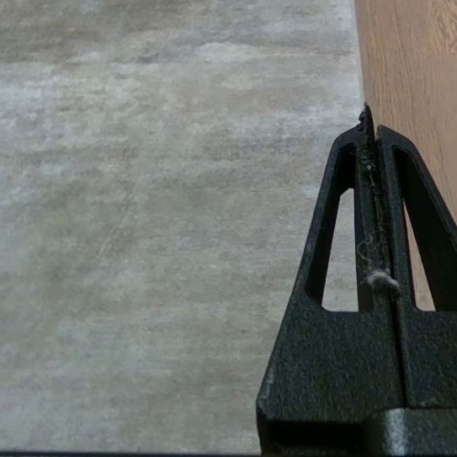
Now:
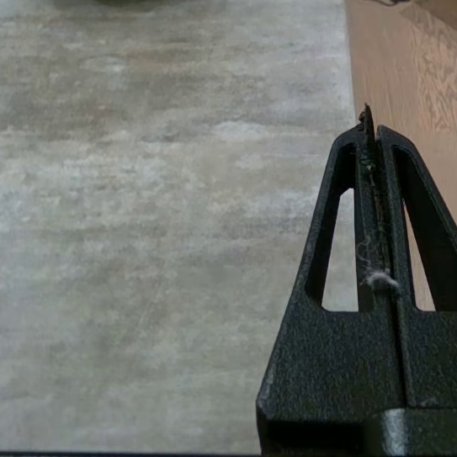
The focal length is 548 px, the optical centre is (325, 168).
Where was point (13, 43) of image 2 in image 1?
out of view
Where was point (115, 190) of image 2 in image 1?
[81, 111]
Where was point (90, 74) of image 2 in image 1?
out of view
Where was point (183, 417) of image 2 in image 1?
[149, 355]
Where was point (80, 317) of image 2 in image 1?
[30, 245]
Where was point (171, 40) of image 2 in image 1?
out of view
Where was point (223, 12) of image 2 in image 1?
out of view
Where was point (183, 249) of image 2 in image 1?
[156, 172]
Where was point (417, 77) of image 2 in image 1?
out of view
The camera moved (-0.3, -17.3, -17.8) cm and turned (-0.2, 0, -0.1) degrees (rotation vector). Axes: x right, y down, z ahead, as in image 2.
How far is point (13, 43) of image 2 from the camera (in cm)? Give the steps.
Same point in image 1: out of view, so can't triangulate
Estimated depth ≈ 169.1 cm
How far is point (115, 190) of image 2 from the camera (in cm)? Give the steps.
Same point in image 1: (81, 111)
Lens distortion: small
Without the rotation = (81, 111) rotated by (0.2, 0, 0.1) degrees = (81, 109)
Shift in y = 109 - 190 = -81 px
Pixels from centre = 109 - 168 = -59 px
Depth = (focal length × move down - pixels from centre × move ahead) / shift = (548 × (-17.3) - (-59) × (-17.8)) / (-81) = (-9480.4 - 1050.2) / (-81) = -10530.6 / (-81) = 130.0 cm
